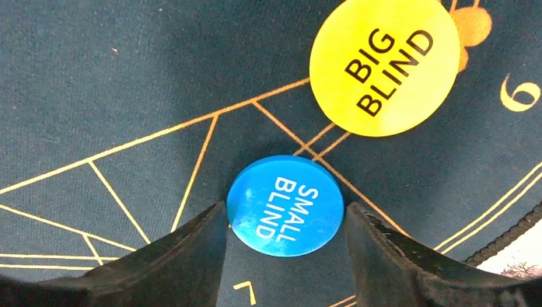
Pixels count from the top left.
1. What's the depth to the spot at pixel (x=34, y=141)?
Around 141 mm
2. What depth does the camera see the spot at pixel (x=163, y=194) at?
Around 149 mm
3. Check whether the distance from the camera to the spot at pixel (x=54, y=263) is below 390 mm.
Yes
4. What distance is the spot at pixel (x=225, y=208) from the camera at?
Around 143 mm
